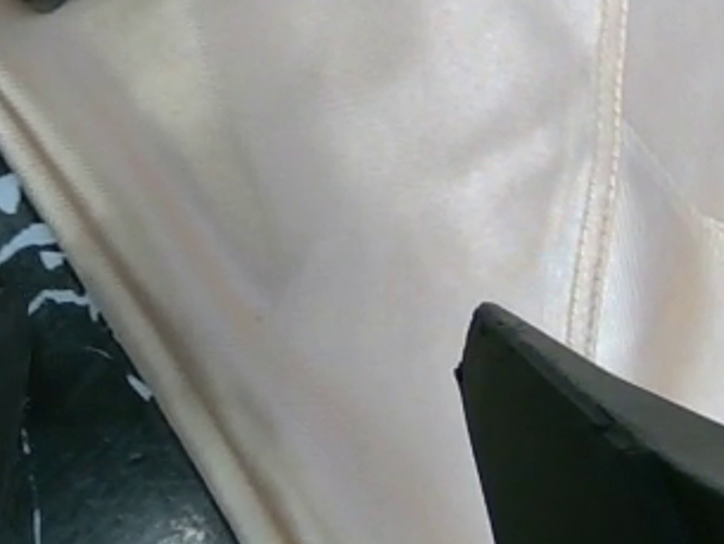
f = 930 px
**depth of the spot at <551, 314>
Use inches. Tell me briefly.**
The z-distance from the camera to the spot at <551, 314> is 9.0 inches.

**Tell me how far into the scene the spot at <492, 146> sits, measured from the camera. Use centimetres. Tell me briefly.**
The spot at <492, 146> has a depth from the camera of 21.7 centimetres.

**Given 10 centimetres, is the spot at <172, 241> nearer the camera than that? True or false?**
false

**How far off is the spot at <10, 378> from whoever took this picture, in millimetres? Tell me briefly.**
Looking through the camera, the spot at <10, 378> is about 138 millimetres away.

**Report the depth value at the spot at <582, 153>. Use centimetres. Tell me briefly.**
From the viewpoint of this photo, the spot at <582, 153> is 23.2 centimetres away.

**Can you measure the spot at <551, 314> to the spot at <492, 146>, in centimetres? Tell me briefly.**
Measured in 3D, the distance from the spot at <551, 314> to the spot at <492, 146> is 4.3 centimetres.

